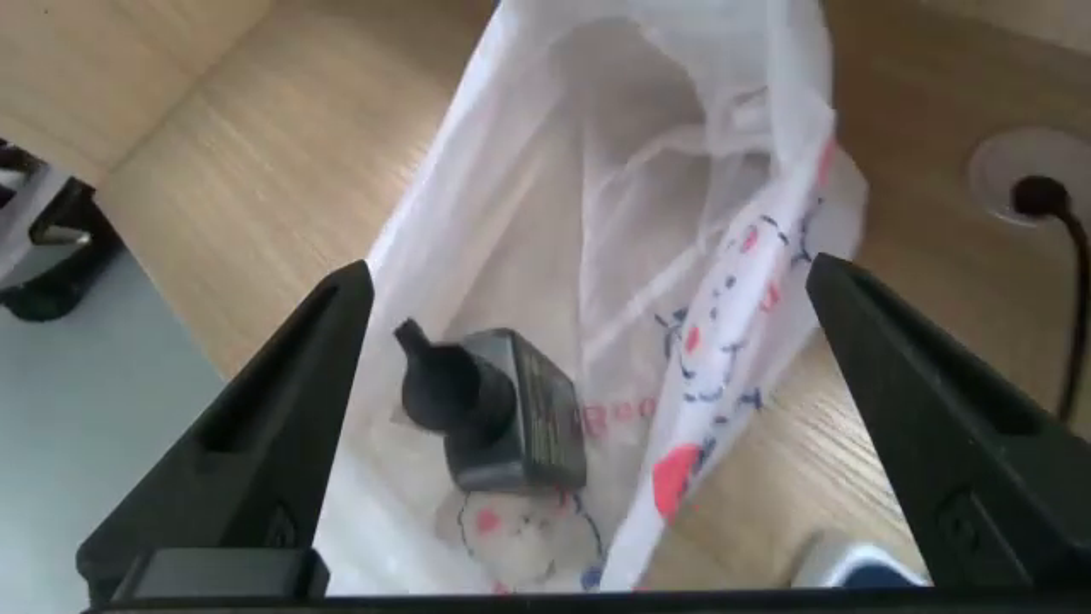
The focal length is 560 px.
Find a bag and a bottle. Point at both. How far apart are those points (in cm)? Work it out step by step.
Bag: at (616, 219), depth ≈ 32.9 cm
Bottle: at (486, 393), depth ≈ 19.1 cm
Difference in the image plane ≈ 10.2 cm
Depth difference = 32.9 - 19.1 = 13.8 cm
Distance = sqrt(difference in the image plane^2 + depth difference^2) = sqrt(10.2^2 + 13.8^2) = 17.2 cm
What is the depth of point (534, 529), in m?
0.28
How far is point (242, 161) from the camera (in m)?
0.46
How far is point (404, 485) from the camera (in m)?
0.30
